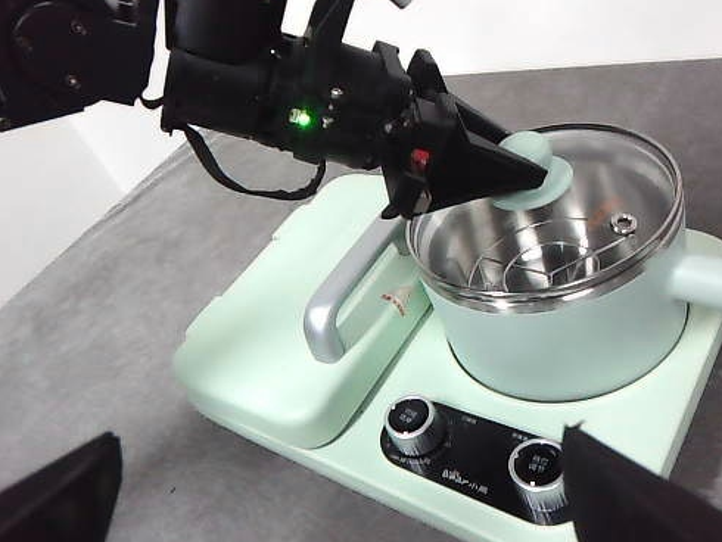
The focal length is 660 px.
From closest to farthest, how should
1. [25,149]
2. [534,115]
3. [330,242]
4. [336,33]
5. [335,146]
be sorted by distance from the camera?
[336,33] < [335,146] < [330,242] < [534,115] < [25,149]

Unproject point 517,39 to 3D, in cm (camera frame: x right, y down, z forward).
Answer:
(18.7, -27.7, 81.2)

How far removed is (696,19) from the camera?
0.686 metres

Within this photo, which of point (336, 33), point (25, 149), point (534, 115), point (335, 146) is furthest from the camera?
point (25, 149)

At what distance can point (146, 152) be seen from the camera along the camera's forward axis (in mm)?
1433

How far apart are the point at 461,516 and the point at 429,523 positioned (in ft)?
0.115

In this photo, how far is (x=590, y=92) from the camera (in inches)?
29.01

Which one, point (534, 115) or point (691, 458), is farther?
point (534, 115)

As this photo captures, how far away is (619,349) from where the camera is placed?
0.373 meters

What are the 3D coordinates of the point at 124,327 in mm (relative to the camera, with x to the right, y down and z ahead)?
(-265, 64, 737)

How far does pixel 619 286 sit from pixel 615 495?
26.3 cm

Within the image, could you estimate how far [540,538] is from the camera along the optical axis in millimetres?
347

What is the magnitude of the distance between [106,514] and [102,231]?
0.893 meters

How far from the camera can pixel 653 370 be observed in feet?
1.289

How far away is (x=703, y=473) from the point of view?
0.394 m

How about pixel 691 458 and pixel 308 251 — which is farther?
pixel 308 251

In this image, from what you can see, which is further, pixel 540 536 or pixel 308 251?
pixel 308 251

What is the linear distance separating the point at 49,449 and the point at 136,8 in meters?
0.479

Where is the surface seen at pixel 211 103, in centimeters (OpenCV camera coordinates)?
(-7.3, -8.1, 32.4)

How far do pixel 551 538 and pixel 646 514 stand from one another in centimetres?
27.9

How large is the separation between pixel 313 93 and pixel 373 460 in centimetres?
22.8

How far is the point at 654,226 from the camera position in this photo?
0.369 meters

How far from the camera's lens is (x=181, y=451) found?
1.850 feet
